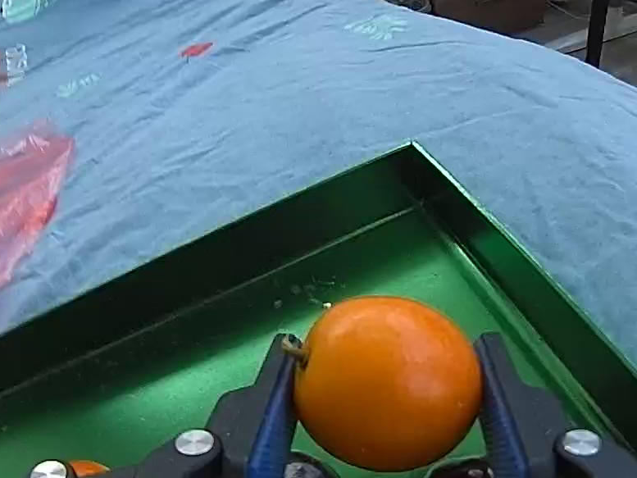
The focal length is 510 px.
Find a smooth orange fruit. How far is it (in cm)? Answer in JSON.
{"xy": [389, 381], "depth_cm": 9.2}
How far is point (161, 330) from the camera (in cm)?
20.7
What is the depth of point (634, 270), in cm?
16.6
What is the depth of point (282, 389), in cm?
9.6
